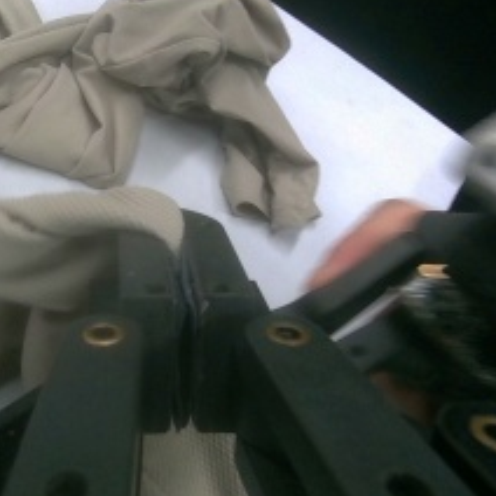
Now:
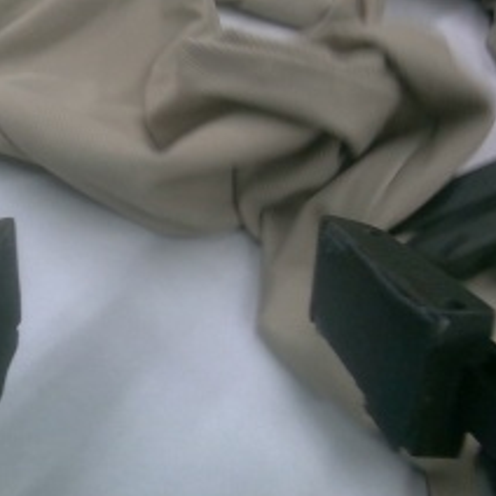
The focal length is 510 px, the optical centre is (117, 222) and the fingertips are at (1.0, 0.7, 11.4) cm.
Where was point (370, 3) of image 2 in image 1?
[119, 151]
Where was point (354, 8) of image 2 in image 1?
[103, 156]
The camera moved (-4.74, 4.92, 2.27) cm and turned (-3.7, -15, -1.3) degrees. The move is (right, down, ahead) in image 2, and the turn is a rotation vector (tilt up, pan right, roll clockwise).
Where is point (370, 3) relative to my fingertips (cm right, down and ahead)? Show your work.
Same point in image 1: (119, 151)
Lens distortion: small
Corrected for the turn = (119, 151) rotated by (3.7, 15, 1.3) degrees = (259, 115)
Parallax in y = 115 - 3 = 112 px
Pixels from centre = 115 - 222 = -107 px
Depth = (focal length * move down - pixels from centre * move ahead) / parallax = (510 * 4.92 - (-107) * 2.27) / 112 = (2509.2 - (-242.89)) / 112 = 2752.09 / 112 = 24.6 cm
Right of the camera ≈ 12.4 cm
Down from the camera ≈ -10.7 cm
Offset = (right, down, depth) - fingertips = (12.4, -10.7, 24.6) - (1.0, 0.7, 11.4) = (11.4, -11.4, 13.2) cm
Between the fingers? no
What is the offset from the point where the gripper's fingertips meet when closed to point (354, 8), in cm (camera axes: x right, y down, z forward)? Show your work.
Same point in image 1: (103, 156)
Lens distortion: small
Corrected for the turn = (103, 156) rotated by (3.7, 15, 1.3) degrees = (241, 121)
Parallax in x = 241 - 354 = -113 px
Pixels from centre = 241 - 117 = 124 px
Depth = (focal length * move right - pixels from centre * move ahead) / parallax = (510 * (-4.74) - 124 * 2.27) / (-113) = (-2417.4 - 281.48) / (-113) = -2698.88 / (-113) = 23.9 cm
Right of the camera ≈ 11.2 cm
Down from the camera ≈ -10.2 cm
Offset = (right, down, depth) - fingertips = (11.2, -10.2, 23.9) - (1.0, 0.7, 11.4) = (10.2, -10.9, 12.5) cm
Between the fingers? no
